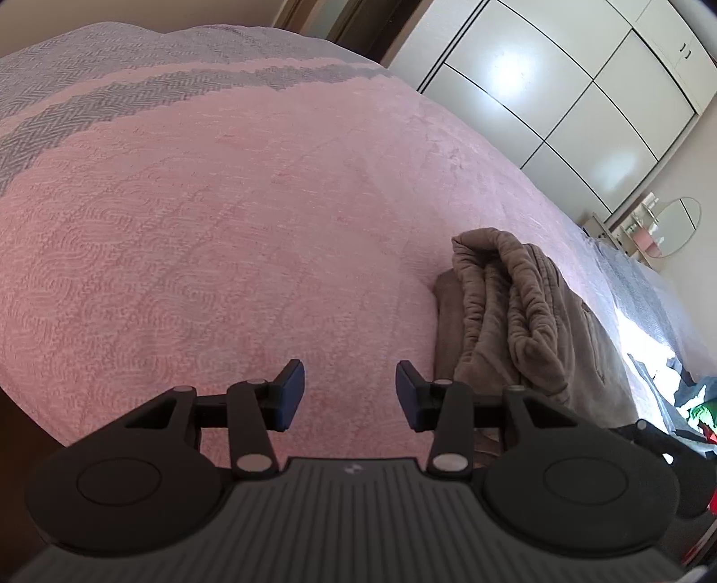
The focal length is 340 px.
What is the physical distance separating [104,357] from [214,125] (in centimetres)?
25.5

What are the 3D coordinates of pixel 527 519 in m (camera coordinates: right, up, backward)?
(0.029, -0.039, -0.042)

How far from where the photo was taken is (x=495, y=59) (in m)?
1.65

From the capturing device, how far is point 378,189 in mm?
390

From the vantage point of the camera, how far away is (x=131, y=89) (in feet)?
0.81

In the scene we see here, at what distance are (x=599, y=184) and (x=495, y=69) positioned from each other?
115.2 centimetres

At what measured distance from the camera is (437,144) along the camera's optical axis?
719 millimetres

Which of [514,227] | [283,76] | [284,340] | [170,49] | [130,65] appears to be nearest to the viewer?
[284,340]

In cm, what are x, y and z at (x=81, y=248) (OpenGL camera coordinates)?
(-15.9, 2.5, -14.3)

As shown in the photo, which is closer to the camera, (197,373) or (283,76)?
(197,373)

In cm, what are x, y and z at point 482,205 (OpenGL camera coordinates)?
(23.7, 16.4, -59.8)

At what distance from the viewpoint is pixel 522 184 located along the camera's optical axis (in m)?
1.04

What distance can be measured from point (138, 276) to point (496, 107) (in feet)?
7.69

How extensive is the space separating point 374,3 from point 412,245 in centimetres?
313.3

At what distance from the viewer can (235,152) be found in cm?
27.7

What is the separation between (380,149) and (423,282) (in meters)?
0.28

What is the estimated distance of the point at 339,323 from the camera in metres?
0.22

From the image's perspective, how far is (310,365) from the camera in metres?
0.19

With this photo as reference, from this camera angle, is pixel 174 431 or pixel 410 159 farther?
pixel 410 159

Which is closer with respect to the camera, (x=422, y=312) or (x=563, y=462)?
(x=563, y=462)

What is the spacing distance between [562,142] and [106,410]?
2588 mm

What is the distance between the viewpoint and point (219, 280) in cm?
19.1

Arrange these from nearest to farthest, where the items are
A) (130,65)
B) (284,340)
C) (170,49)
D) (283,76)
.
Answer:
(284,340)
(130,65)
(170,49)
(283,76)
